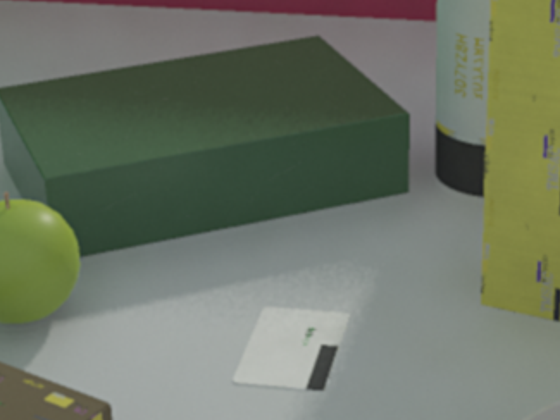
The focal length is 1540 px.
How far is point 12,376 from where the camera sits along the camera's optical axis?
2.824 feet

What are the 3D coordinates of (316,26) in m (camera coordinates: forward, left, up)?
(1.399, -0.033, 0.166)

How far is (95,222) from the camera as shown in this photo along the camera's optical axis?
1.012 metres

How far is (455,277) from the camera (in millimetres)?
978

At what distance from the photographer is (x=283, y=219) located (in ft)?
3.475

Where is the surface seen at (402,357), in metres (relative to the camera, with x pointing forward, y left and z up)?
(0.897, -0.071, -0.086)

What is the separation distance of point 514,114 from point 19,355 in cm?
32.1

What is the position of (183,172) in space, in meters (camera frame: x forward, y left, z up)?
(1.019, 0.064, 0.024)

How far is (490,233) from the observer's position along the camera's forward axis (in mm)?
922

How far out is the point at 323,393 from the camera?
0.866 meters

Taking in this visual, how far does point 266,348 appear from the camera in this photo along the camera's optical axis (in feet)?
2.981

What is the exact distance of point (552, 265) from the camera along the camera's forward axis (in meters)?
0.912

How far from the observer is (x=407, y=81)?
1.274 m
